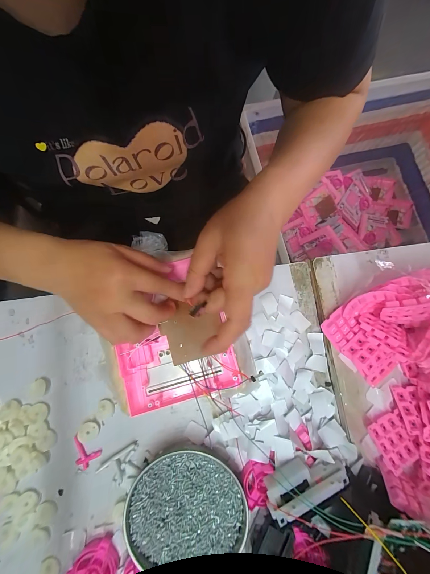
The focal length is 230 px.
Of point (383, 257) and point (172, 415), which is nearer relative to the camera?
point (172, 415)

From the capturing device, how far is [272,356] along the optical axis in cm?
30.8

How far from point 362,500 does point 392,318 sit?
8.10 inches

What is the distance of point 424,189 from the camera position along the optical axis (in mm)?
1020

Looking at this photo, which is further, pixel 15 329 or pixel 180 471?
pixel 15 329

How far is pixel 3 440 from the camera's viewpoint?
281 mm

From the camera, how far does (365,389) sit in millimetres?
295

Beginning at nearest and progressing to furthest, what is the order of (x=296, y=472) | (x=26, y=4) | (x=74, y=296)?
(x=26, y=4)
(x=74, y=296)
(x=296, y=472)

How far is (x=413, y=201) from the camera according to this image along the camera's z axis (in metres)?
1.04

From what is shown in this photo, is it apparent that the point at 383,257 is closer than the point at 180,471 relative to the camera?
No

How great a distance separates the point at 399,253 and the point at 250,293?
28.2cm

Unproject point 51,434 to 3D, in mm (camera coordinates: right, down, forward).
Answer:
(-208, 188, 291)

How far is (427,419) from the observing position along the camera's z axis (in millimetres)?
266

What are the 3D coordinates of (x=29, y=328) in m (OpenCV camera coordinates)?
(-0.252, 0.056, 0.312)

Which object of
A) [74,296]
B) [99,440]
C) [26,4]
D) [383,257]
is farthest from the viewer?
[383,257]

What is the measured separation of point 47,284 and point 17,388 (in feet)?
0.59

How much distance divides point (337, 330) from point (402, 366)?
101 millimetres

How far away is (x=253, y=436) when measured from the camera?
28.5cm

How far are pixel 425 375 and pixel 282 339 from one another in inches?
6.88

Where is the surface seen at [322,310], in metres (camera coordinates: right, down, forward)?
(0.146, 0.032, 0.312)

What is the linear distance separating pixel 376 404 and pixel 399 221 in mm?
1085

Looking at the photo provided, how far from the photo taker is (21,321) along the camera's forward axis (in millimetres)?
313

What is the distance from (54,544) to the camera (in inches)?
10.66
